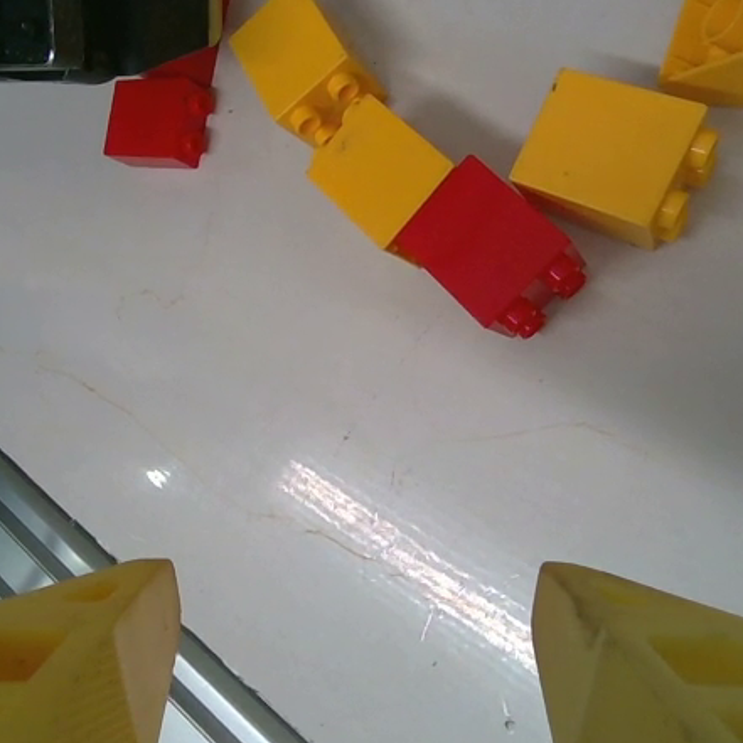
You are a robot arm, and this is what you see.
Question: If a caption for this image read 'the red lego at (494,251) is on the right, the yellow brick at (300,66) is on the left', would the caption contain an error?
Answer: no

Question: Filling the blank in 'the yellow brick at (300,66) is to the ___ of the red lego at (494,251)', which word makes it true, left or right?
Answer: left

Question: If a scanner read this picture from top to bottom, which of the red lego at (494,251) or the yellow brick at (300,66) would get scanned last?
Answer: the red lego

